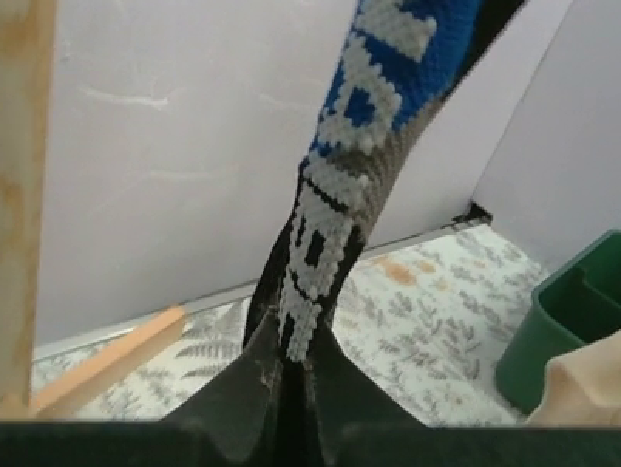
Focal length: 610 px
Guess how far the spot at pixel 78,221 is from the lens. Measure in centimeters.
38.6 centimeters.
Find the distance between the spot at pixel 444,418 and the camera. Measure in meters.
0.432 meters.
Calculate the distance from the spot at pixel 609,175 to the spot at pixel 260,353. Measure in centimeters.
60.8 centimeters.
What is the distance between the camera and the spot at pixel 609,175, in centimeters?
62.5 centimeters.
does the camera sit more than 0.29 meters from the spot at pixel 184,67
Yes.
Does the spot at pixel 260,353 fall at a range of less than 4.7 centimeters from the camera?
No.
